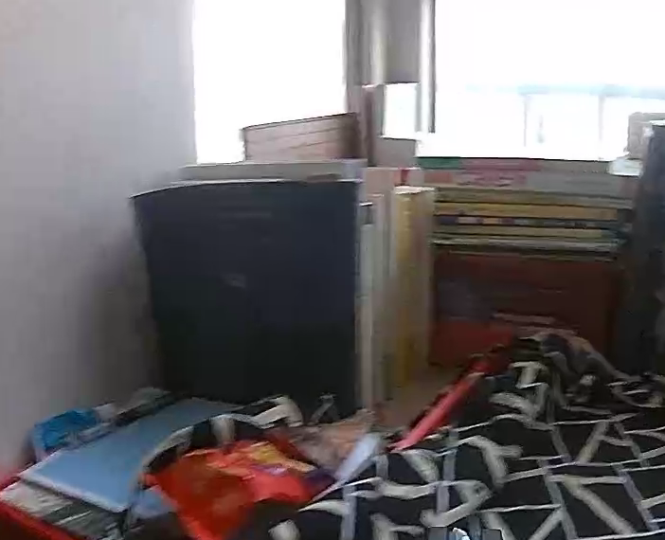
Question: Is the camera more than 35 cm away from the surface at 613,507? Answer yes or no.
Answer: yes

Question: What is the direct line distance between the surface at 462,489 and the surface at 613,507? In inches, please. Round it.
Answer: 5

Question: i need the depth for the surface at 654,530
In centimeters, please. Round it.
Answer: 47

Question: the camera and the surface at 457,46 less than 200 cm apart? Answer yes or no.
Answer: yes

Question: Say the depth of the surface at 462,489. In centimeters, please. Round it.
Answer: 50

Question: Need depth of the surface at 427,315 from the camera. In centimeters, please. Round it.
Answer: 82

